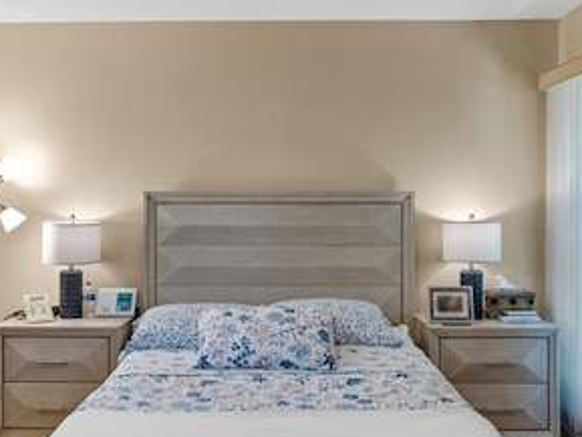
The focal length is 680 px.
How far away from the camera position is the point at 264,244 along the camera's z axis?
407cm

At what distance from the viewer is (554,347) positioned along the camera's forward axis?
377 centimetres

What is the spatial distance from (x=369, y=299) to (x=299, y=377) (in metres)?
1.17

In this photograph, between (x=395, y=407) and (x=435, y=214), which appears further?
(x=435, y=214)

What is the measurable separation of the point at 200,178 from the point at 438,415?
228 cm

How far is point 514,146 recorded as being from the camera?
13.8 ft

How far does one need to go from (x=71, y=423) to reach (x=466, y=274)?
252 cm

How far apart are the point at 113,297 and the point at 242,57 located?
5.46ft

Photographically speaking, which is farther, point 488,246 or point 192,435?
point 488,246

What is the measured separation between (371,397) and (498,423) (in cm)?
141

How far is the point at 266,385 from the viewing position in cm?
284

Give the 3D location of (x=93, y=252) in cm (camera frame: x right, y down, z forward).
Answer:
(-117, 20, 397)

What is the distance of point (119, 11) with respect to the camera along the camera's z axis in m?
3.95

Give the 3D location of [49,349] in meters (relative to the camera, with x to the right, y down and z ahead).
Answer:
(-1.34, 0.73, 3.72)

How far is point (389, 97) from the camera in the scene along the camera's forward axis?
13.7 feet

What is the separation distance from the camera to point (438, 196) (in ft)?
13.8

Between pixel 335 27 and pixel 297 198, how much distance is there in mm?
1093

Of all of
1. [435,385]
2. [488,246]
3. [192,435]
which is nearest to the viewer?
[192,435]

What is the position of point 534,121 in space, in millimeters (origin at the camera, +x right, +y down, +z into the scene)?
(1507, -597, 4214)

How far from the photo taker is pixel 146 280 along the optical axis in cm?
408

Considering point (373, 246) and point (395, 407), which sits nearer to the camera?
point (395, 407)

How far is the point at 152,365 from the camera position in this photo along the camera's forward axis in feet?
10.4

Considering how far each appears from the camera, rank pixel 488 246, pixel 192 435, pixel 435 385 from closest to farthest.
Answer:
pixel 192 435
pixel 435 385
pixel 488 246
